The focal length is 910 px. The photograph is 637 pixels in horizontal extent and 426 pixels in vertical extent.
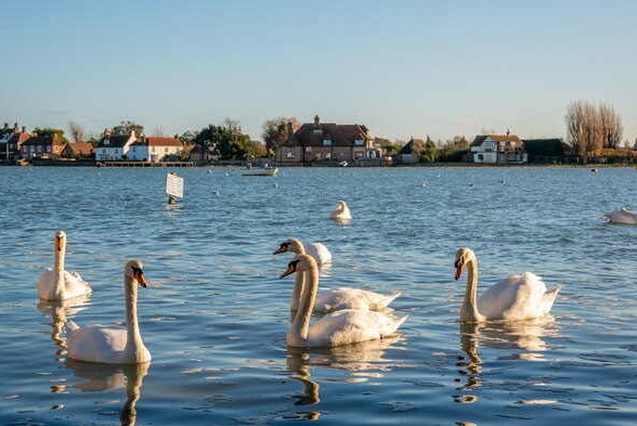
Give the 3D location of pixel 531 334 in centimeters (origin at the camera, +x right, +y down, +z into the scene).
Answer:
(293, 167, 1250)

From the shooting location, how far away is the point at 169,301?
15012mm

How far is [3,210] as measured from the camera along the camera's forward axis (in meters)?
40.5

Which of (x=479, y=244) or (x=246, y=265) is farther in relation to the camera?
(x=479, y=244)

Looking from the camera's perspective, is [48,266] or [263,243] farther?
[263,243]

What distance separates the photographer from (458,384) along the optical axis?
384 inches

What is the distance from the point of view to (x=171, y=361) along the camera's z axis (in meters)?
10.7

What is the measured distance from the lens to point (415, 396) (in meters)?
9.27

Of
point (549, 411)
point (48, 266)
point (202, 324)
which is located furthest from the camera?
point (48, 266)

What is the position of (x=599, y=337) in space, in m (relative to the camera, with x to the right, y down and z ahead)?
(3.77, 1.67, 12.21)

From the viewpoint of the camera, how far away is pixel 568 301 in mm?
15262

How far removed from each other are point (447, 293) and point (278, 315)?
3.70 m

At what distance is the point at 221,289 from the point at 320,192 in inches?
2118

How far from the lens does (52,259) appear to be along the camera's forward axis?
21039 mm

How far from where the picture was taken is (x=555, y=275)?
1868 cm

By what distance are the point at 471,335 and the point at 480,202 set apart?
4153 cm

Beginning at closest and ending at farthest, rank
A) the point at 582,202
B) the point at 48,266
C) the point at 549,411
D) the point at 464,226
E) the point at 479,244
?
1. the point at 549,411
2. the point at 48,266
3. the point at 479,244
4. the point at 464,226
5. the point at 582,202

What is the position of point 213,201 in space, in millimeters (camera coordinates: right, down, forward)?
(-6206, -707, 54007)

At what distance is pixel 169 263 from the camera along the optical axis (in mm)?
20348

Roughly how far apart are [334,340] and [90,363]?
299 cm

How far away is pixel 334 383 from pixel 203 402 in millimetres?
1528

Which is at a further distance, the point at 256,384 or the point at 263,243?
the point at 263,243

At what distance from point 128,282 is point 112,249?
13.3 meters
